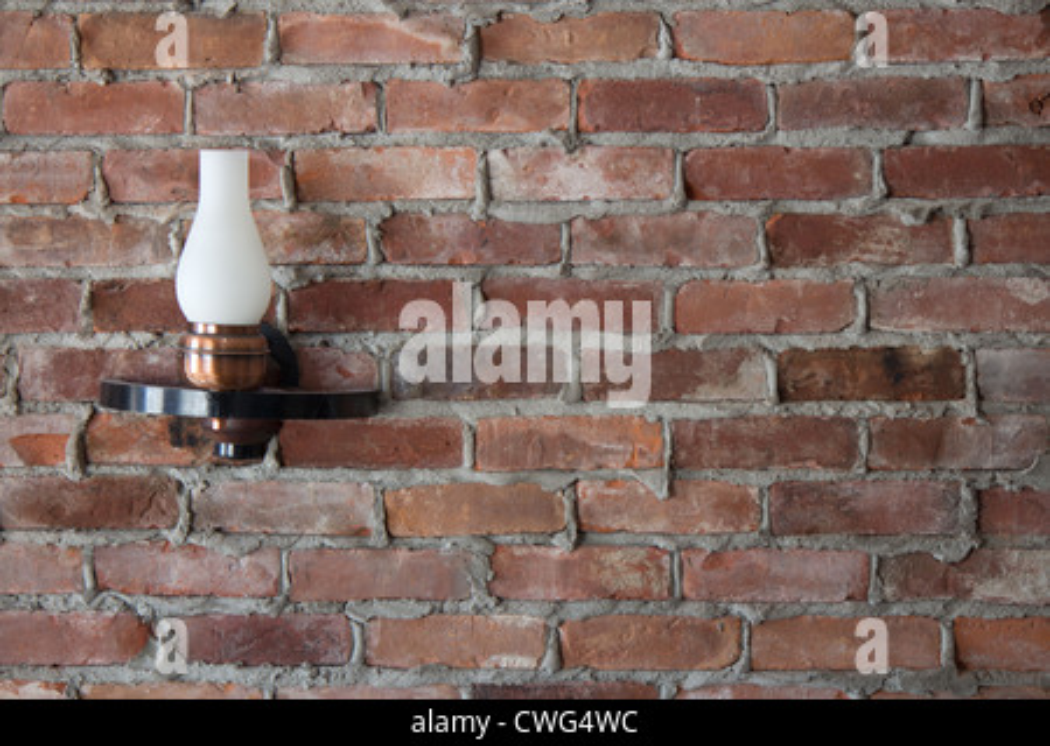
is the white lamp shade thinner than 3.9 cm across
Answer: No.
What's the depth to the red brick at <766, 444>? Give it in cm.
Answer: 154
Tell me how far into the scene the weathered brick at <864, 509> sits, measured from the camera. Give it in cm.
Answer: 154
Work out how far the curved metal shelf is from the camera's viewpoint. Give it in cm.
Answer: 140
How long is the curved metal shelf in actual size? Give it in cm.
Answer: 28
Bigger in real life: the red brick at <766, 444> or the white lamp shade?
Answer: red brick
